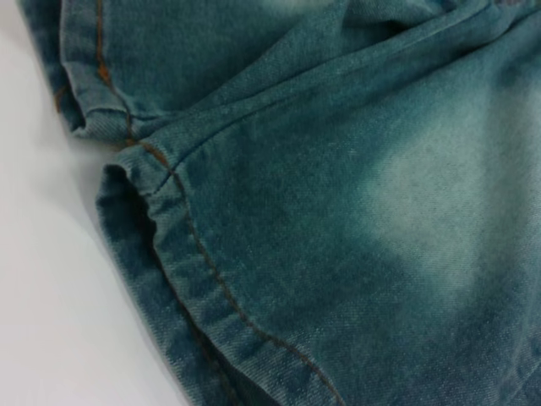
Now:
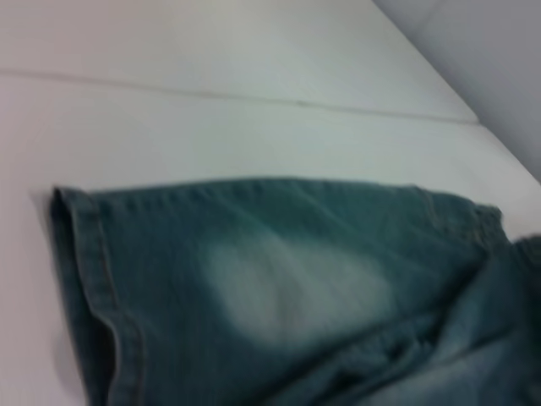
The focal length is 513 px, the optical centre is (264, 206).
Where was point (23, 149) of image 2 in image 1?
out of view
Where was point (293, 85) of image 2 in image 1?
out of view
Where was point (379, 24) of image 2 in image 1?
out of view
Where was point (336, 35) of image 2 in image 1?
out of view
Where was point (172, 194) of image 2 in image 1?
out of view
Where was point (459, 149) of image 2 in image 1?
out of view
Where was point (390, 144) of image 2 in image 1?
out of view
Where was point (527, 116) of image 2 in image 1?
out of view
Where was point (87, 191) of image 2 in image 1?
out of view
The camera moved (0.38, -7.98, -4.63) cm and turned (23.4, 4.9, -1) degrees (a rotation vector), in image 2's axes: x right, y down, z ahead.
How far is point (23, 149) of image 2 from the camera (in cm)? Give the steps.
Match in image 1: out of view, so can't triangulate
Depth by eye ~ 34.0 cm
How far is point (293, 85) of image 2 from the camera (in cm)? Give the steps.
Match in image 1: out of view, so can't triangulate
Depth by eye ~ 62.1 cm
